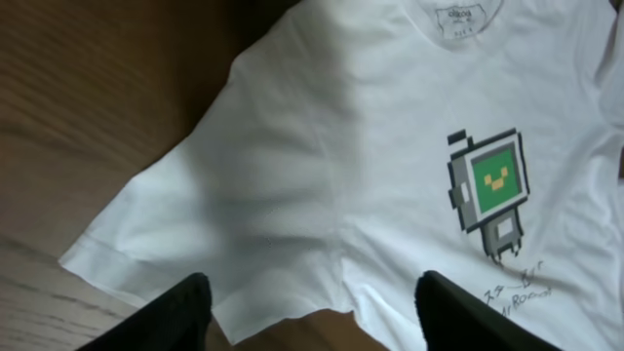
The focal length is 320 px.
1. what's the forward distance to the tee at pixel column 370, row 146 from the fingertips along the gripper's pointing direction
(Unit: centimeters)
18cm forward.
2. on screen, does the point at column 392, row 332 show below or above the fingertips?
The point at column 392, row 332 appears below the fingertips in the shot.
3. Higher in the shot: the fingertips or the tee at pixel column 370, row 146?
The tee at pixel column 370, row 146 is higher in the shot.
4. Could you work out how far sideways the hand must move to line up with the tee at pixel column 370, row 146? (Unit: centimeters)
Looks like 5cm right.
